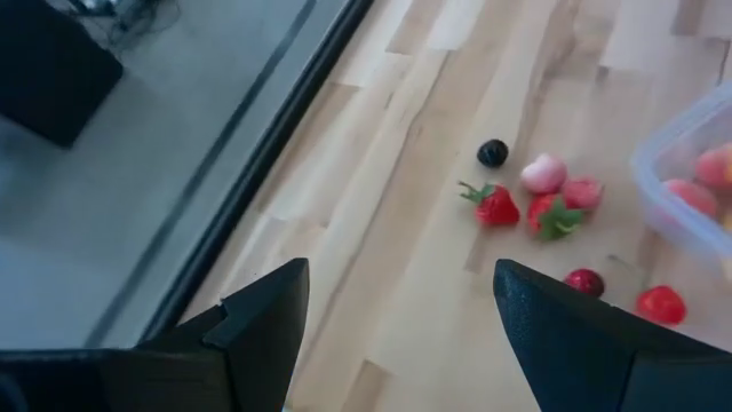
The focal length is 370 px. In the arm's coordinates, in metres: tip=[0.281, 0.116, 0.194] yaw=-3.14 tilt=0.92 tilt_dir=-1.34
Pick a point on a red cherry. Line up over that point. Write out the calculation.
Red cherry: pixel (659, 304)
Where the gripper would land: (459, 364)
Offset right in the picture ≈ 0.129 m
Offset up in the picture ≈ 0.026 m
Picture right, in the arm's axes = (cos(yaw), sin(yaw)) = (cos(-3.14), sin(-3.14)) = (-1.000, -0.002)
Picture up, in the arm's axes = (-sin(yaw), cos(yaw)) = (0.002, -1.000)
Move = offset right · picture right + offset up · picture up = 0.129 · (-1.000, -0.002) + 0.026 · (0.002, -1.000) = (-0.129, -0.026) m
Goal = tip + move = (0.281, 0.116) + (-0.129, -0.026) = (0.152, 0.090) m
Distance to move = √((-0.129)² + (-0.026)²) = 0.132 m
Lined up before moving (within 0.02 m)? 0.132 ≥ 0.02, so no
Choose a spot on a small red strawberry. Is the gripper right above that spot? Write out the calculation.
Small red strawberry: pixel (496, 211)
Where the gripper would land: (459, 364)
Offset right in the picture ≈ 0.044 m
Offset up in the picture ≈ 0.104 m
Picture right, in the arm's axes = (cos(yaw), sin(yaw)) = (cos(-3.14), sin(-3.14)) = (-1.000, -0.002)
Picture up, in the arm's axes = (-sin(yaw), cos(yaw)) = (0.002, -1.000)
Move = offset right · picture right + offset up · picture up = 0.044 · (-1.000, -0.002) + 0.104 · (0.002, -1.000) = (-0.044, -0.104) m
Goal = tip + move = (0.281, 0.116) + (-0.044, -0.104) = (0.237, 0.012) m
Distance to move = √((-0.044)² + (-0.104)²) = 0.113 m
Lined up (within 0.02 m)? 0.113 ≥ 0.02, so no
